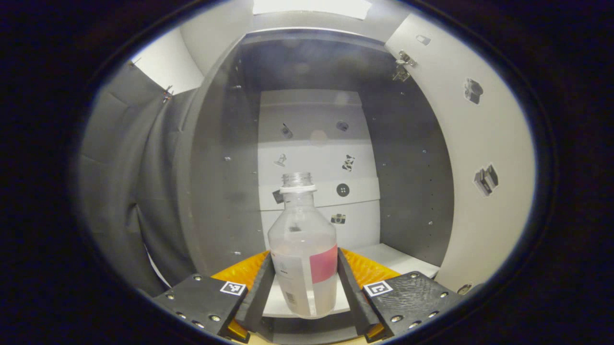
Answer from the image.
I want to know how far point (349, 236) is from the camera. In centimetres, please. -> 43.0
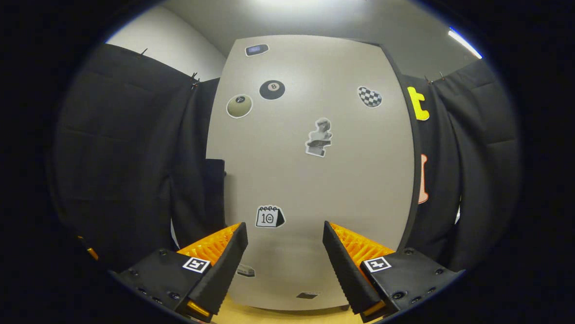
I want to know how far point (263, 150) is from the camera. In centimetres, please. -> 20.0
